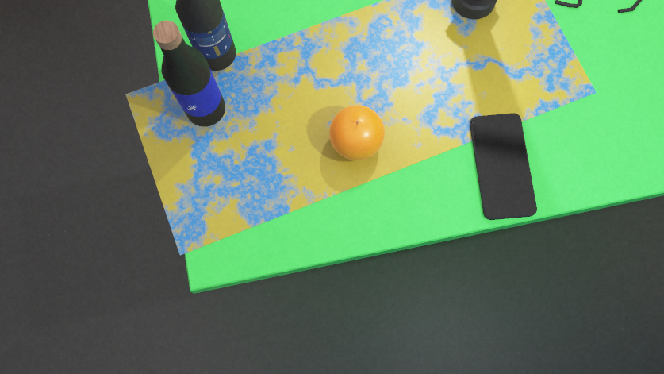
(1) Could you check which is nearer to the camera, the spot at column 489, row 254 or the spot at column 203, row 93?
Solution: The spot at column 203, row 93.
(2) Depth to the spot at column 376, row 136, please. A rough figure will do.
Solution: Roughly 92cm.
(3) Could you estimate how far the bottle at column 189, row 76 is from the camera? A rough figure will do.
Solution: Roughly 85cm.
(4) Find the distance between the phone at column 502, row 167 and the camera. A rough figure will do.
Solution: Roughly 96cm.
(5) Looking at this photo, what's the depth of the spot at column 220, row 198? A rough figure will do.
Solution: Roughly 97cm.
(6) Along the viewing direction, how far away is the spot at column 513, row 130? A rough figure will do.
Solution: Roughly 98cm.
